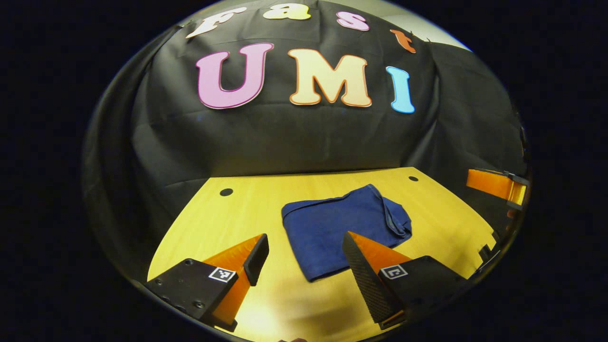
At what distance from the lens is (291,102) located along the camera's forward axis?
479 millimetres

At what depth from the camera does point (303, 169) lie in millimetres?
629

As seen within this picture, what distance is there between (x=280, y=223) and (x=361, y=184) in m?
0.35

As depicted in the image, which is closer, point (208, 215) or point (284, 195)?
point (208, 215)

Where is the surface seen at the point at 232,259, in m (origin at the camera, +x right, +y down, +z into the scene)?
(-0.051, 0.071, 0.084)

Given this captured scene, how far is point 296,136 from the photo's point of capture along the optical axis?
55.0 centimetres

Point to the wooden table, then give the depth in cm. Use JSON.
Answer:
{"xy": [223, 223], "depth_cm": 36.3}

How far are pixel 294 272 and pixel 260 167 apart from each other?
466 mm

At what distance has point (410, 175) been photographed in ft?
2.02

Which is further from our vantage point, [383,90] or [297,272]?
[383,90]

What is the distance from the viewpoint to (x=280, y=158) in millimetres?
590

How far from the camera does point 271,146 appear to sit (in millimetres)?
558

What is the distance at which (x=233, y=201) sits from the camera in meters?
0.46

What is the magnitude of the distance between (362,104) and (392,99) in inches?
6.68

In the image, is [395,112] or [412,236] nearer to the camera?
[412,236]

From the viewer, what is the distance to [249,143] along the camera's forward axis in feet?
1.78

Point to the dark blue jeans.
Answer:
(339, 227)

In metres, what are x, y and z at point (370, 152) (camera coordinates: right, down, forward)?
(0.293, -0.107, 0.622)

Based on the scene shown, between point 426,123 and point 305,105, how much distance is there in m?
0.67
